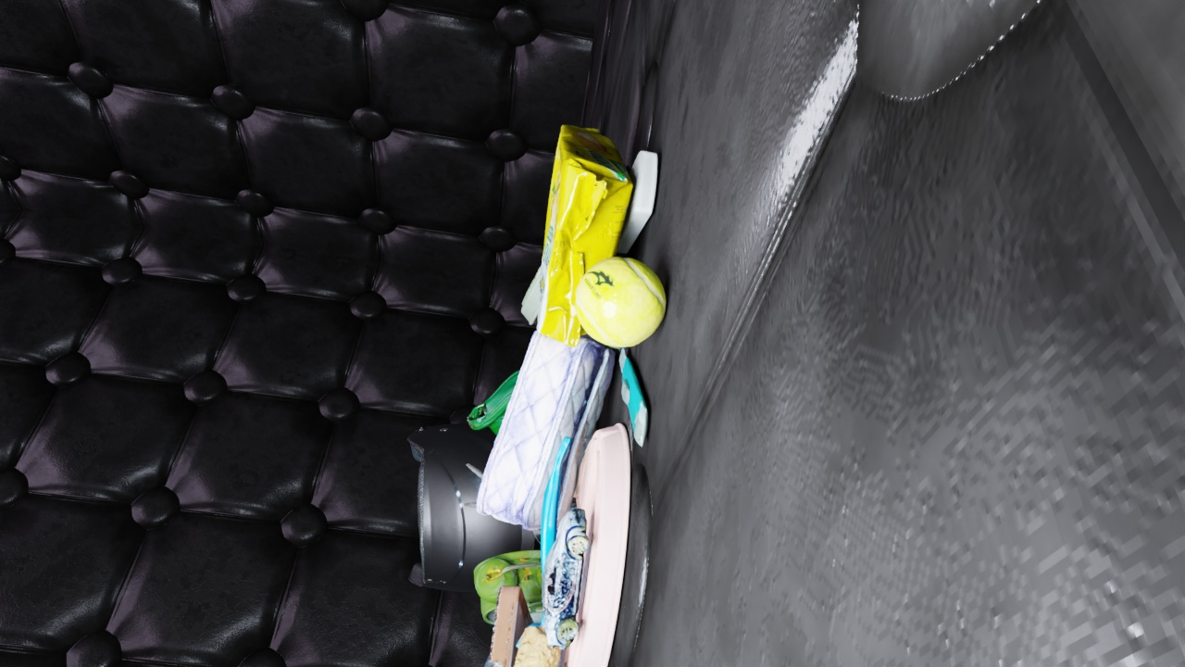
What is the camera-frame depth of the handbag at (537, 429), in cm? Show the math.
Edges: (587, 338), (522, 528)
Actual span across the line of sight ~ 19.6 cm
Span in pixels = sqrt((587 - 522)**2 + (528 - 338)**2) = 201 px
Focal length ~ 850 px
Distance = focal length * actual span / span in pixels = 850 * 19.6 / 201 = 82.9 cm
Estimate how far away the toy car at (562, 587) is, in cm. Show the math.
Edges: (572, 507), (555, 646)
Actual span across the line of sight ~ 10.7 cm
Span in pixels = sqrt((572 - 555)**2 + (646 - 507)**2) = 140 px
Distance = focal length * actual span / span in pixels = 850 * 10.7 / 140 = 65.0 cm
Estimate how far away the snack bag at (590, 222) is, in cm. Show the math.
Edges: (599, 130), (568, 345)
Actual span across the line of sight ~ 20.6 cm
Span in pixels = sqrt((599 - 568)**2 + (345 - 130)**2) = 217 px
Distance = focal length * actual span / span in pixels = 850 * 20.6 / 217 = 80.7 cm
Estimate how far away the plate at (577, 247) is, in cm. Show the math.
Edges: (599, 151), (556, 341)
Actual span across the line of sight ~ 24.2 cm
Span in pixels = sqrt((599 - 556)**2 + (341 - 151)**2) = 195 px
Distance = focal length * actual span / span in pixels = 850 * 24.2 / 195 = 105.5 cm
